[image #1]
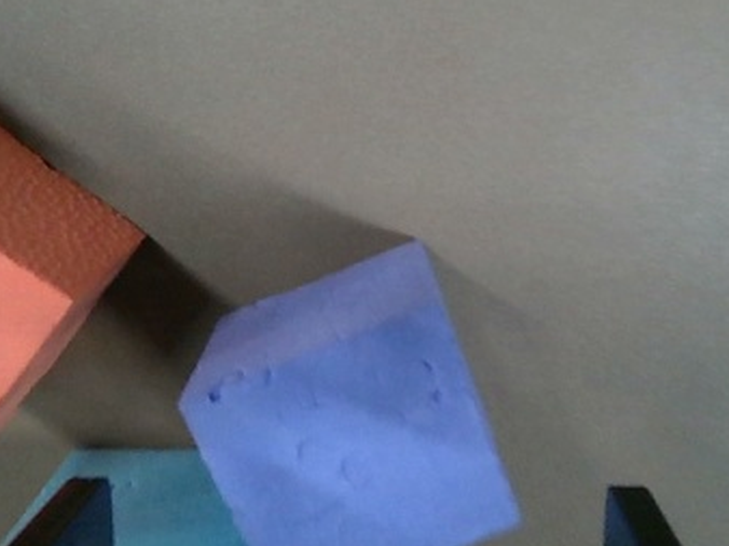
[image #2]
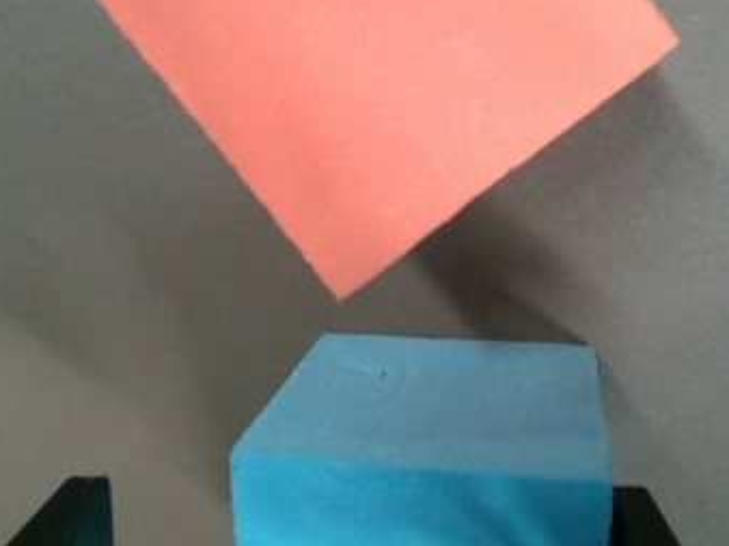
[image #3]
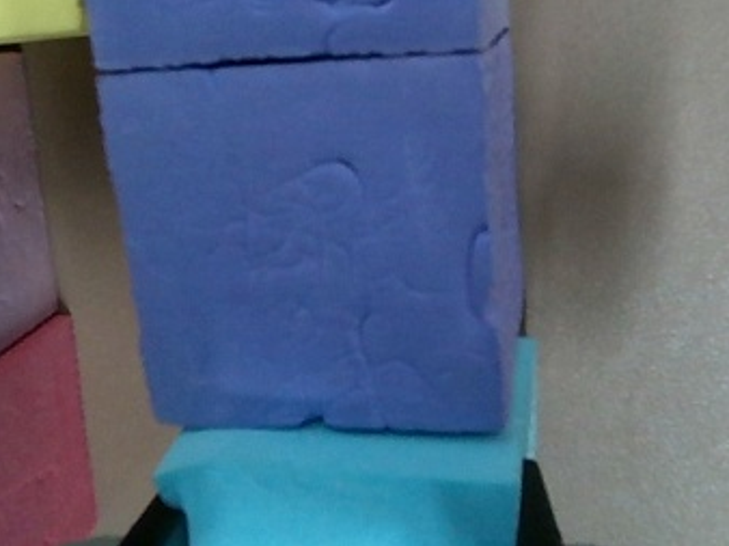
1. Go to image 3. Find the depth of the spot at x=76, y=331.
About 8.2 in
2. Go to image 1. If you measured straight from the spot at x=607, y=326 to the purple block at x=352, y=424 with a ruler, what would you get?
About 3.7 in
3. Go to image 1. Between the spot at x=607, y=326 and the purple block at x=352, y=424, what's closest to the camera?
The purple block at x=352, y=424
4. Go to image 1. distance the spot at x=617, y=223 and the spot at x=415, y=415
About 3.5 in
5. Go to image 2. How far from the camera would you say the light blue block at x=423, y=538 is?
About 5.3 in
